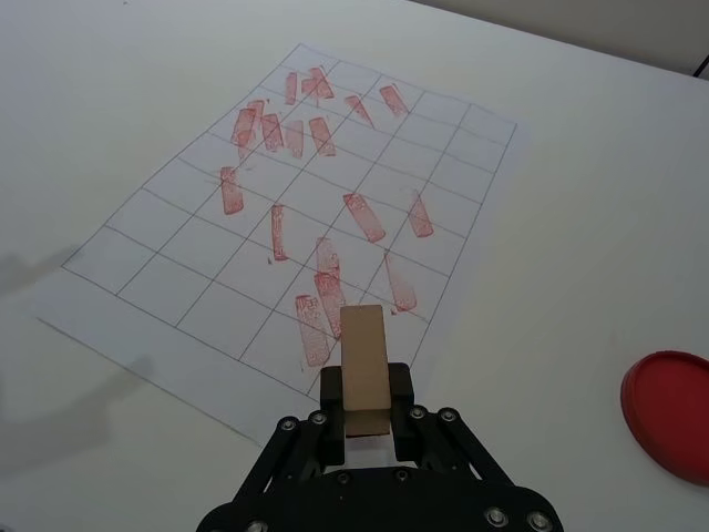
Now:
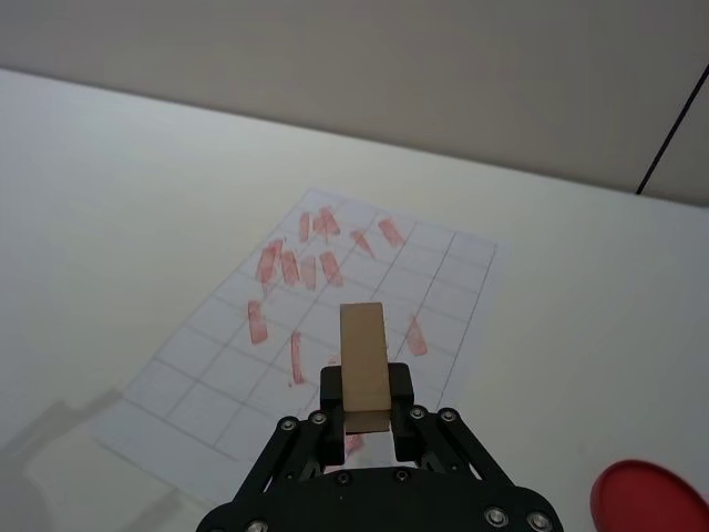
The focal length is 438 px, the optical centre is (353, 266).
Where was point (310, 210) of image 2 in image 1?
[299, 69]
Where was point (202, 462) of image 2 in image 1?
[162, 342]
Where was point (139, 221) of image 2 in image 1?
[87, 69]
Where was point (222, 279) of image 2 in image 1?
[189, 141]
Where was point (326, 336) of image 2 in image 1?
[313, 209]
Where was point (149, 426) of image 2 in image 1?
[97, 300]
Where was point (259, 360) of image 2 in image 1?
[233, 233]
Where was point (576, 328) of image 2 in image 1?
[604, 216]
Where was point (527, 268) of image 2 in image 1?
[551, 149]
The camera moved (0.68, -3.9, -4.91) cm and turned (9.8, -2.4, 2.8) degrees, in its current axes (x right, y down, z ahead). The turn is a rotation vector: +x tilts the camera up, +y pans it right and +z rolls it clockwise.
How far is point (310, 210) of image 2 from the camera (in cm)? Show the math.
In image 1: (299, 69)
Lens distortion: small
With the camera's turn undone = (299, 69) rotated by (-9.8, 2.4, -2.8) degrees = (313, 156)
Parallax in y = 156 - 210 = -54 px
Pixels from centre = 156 - 266 = -110 px
Depth = (focal length × move down - pixels from centre × move ahead) / parallax = (438 × (-3.9) - (-110) × (-4.91)) / (-54) = (-1708.2 - 540.1) / (-54) = -2248.3 / (-54) = 41.6 cm
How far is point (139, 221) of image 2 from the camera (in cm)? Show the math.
In image 1: (87, 69)
Lens distortion: small
With the camera's turn undone = (87, 69) rotated by (-9.8, 2.4, -2.8) degrees = (119, 168)
Parallax in y = 168 - 221 = -53 px
Pixels from centre = 168 - 266 = -98 px
Depth = (focal length × move down - pixels from centre × move ahead) / parallax = (438 × (-3.9) - (-98) × (-4.91)) / (-53) = (-1708.2 - 481.18) / (-53) = -2189.38 / (-53) = 41.3 cm
